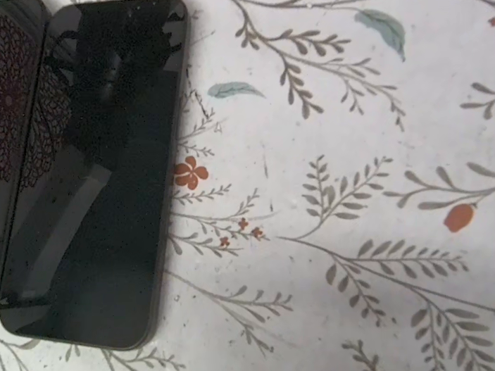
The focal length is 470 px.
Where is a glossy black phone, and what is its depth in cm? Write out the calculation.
Position in the image: (85, 250)
Opposite edges: (72, 341), (119, 1)
Size in pixels = sqrt((119 - 72)^2 + (341 - 1)^2) = 343 px
Physical size ≈ 14.6 cm
Depth = focal length * physical size / size in pixels = 470 * 14.6 / 343 = 20.0 cm
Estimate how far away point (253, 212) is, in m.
0.19
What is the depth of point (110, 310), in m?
0.19
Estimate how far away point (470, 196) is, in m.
0.17
